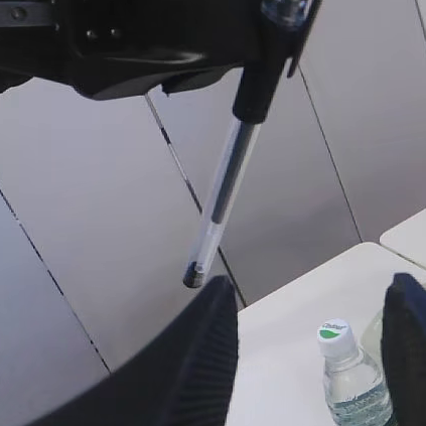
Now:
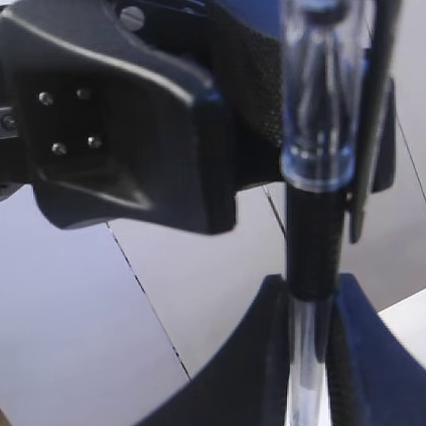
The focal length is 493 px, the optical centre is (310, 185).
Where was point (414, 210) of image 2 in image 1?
[329, 190]
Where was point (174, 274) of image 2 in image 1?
[88, 262]
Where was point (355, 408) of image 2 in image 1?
on the gripper
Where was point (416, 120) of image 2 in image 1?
[328, 103]
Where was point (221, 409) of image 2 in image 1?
on the gripper
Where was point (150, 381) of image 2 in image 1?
[66, 373]
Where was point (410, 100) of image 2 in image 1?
[322, 84]
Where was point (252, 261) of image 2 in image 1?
[170, 245]
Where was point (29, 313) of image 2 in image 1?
out of view
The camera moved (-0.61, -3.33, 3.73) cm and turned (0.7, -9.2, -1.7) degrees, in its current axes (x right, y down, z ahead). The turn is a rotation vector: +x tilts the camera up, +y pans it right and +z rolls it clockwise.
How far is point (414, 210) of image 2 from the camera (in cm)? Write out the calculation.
Same point in image 1: (329, 190)
Lens distortion: small
With the camera's turn undone = (329, 190) rotated by (-0.7, 9.2, 1.7) degrees = (409, 198)
Shift in y = 198 - 210 = -12 px
Pixels from centre = 198 - 185 = 13 px
Depth = (focal length · move down - pixels from centre · move ahead) / shift = (493 · (-3.33) - 13 · 3.73) / (-12) = (-1641.69 - 48.49) / (-12) = -1690.18 / (-12) = 140.8 cm
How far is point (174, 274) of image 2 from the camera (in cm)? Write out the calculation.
Same point in image 1: (88, 262)
Lens distortion: small
With the camera's turn undone = (88, 262) rotated by (-0.7, 9.2, 1.7) degrees = (175, 259)
Shift in y = 259 - 274 = -15 px
Pixels from centre = 259 - 185 = 74 px
Depth = (focal length · move down - pixels from centre · move ahead) / shift = (493 · (-3.33) - 74 · 3.73) / (-15) = (-1641.69 - 276.02) / (-15) = -1917.71 / (-15) = 127.8 cm
